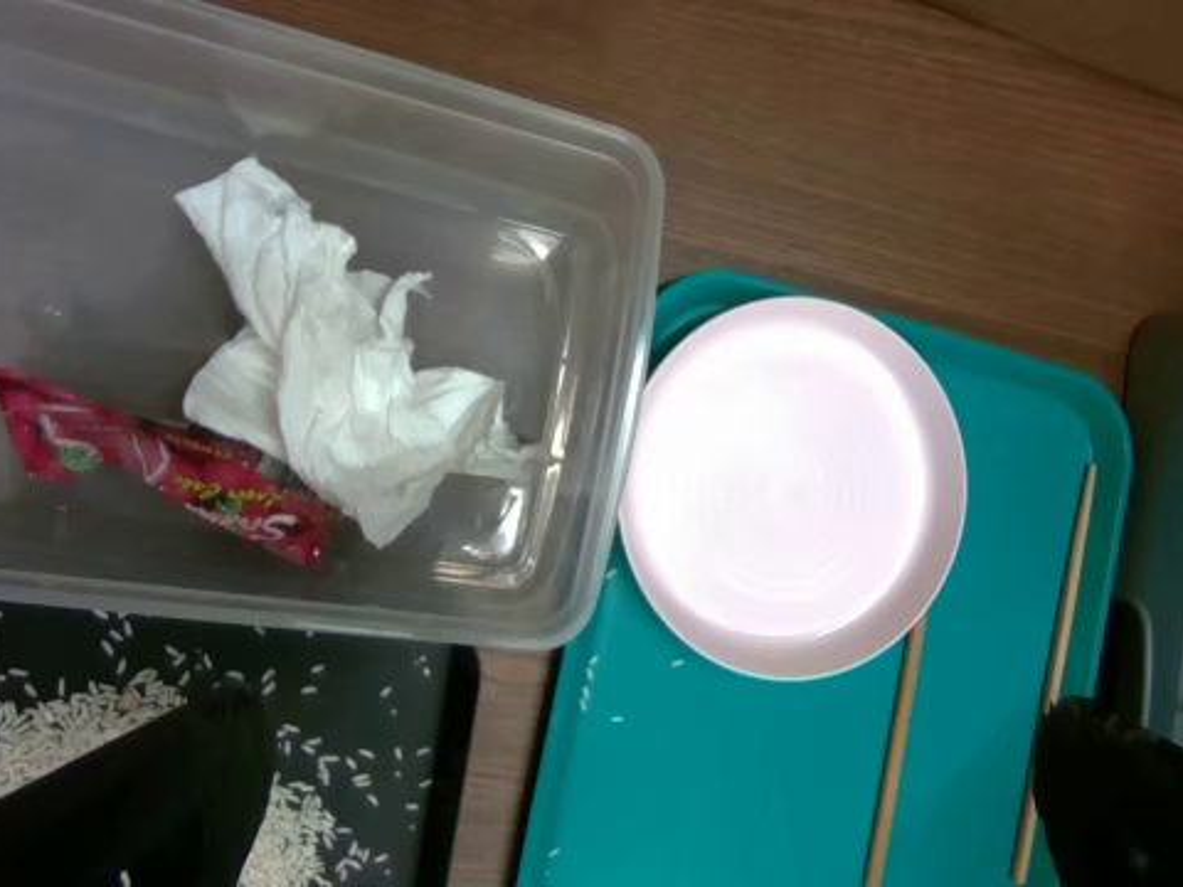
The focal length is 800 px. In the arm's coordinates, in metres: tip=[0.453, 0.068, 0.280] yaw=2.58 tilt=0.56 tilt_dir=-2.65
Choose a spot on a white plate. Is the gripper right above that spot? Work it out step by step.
White plate: at (794, 501)
Where the gripper would land: (473, 533)
Offset right in the picture ~ 0.159 m
Offset up in the picture ~ 0.015 m
Picture right, in the arm's axes = (cos(yaw), sin(yaw)) = (cos(2.58), sin(2.58)) = (-0.846, 0.533)
Picture up, in the arm's axes = (-sin(yaw), cos(yaw)) = (-0.533, -0.846)
Move = offset right * picture right + offset up * picture up = 0.159 * (-0.846, 0.533) + 0.015 * (-0.533, -0.846) = (-0.143, 0.072) m
Target = tip + move = (0.453, 0.068) + (-0.143, 0.072) = (0.310, 0.140) m
Length of the move = sqrt((-0.143)**2 + 0.072**2) = 0.160 m
Lined up (within 0.02 m)? 0.160 >= 0.02, so no
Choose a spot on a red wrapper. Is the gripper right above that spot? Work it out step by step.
Red wrapper: at (72, 434)
Where the gripper would land: (473, 533)
Offset right in the picture ~ -0.152 m
Offset up in the picture ~ 0.040 m
Picture right, in the arm's axes = (cos(yaw), sin(yaw)) = (cos(2.58), sin(2.58)) = (-0.846, 0.533)
Picture up, in the arm's axes = (-sin(yaw), cos(yaw)) = (-0.533, -0.846)
Move = offset right * picture right + offset up * picture up = -0.152 * (-0.846, 0.533) + 0.040 * (-0.533, -0.846) = (0.107, -0.115) m
Target = tip + move = (0.453, 0.068) + (0.107, -0.115) = (0.560, -0.047) m
Length of the move = sqrt(0.107**2 + (-0.115)**2) = 0.157 m
Lined up (within 0.02 m)? 0.157 >= 0.02, so no
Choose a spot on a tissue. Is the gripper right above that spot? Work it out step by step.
Tissue: at (306, 390)
Where the gripper would land: (473, 533)
Offset right in the picture ~ -0.066 m
Offset up in the picture ~ 0.059 m
Picture right, in the arm's axes = (cos(yaw), sin(yaw)) = (cos(2.58), sin(2.58)) = (-0.846, 0.533)
Picture up, in the arm's axes = (-sin(yaw), cos(yaw)) = (-0.533, -0.846)
Move = offset right * picture right + offset up * picture up = -0.066 * (-0.846, 0.533) + 0.059 * (-0.533, -0.846) = (0.024, -0.085) m
Target = tip + move = (0.453, 0.068) + (0.024, -0.085) = (0.477, -0.017) m
Length of the move = sqrt(0.024**2 + (-0.085)**2) = 0.088 m
Lined up (within 0.02 m)? 0.088 >= 0.02, so no
